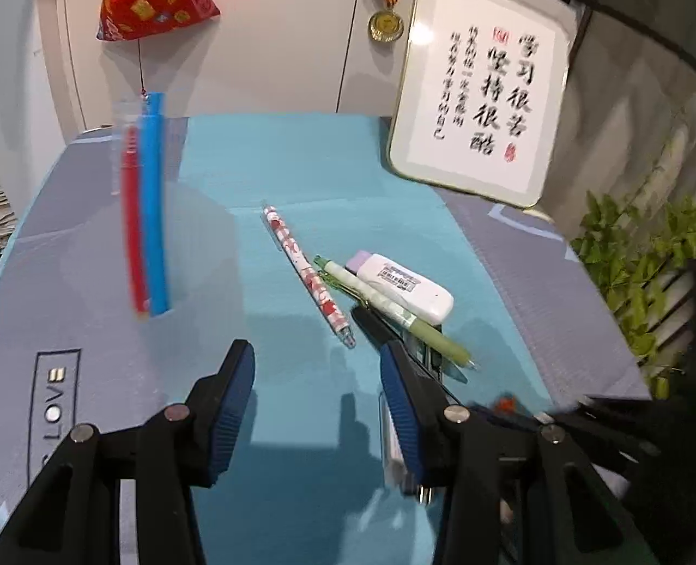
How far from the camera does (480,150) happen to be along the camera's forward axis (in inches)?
12.48

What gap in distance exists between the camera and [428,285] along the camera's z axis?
0.215m

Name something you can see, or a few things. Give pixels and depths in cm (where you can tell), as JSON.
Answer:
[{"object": "red pen", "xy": [132, 231], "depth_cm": 12.8}, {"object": "clear cup", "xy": [191, 247]}, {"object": "blue pen", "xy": [153, 214], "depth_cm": 12.9}]

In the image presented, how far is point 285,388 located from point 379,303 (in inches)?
3.15

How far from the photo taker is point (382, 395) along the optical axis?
0.624ft

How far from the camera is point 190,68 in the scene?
450mm

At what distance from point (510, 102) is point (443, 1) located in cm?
13.0

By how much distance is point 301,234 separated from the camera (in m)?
0.258

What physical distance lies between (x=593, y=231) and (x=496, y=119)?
1.156 feet

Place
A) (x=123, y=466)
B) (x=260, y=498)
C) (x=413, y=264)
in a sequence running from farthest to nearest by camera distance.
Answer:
(x=413, y=264) → (x=260, y=498) → (x=123, y=466)

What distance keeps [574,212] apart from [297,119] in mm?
729

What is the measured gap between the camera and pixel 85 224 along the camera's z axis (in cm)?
21.9

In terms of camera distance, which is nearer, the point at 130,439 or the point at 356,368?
the point at 130,439

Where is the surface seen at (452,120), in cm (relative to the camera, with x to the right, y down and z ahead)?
(11.0, -16.4, 30.4)

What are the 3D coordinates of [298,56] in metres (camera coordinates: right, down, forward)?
(-0.080, -0.397, 0.488)

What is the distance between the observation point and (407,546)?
0.136 metres

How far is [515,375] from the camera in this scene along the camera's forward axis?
0.705 feet

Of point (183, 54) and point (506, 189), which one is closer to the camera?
point (506, 189)
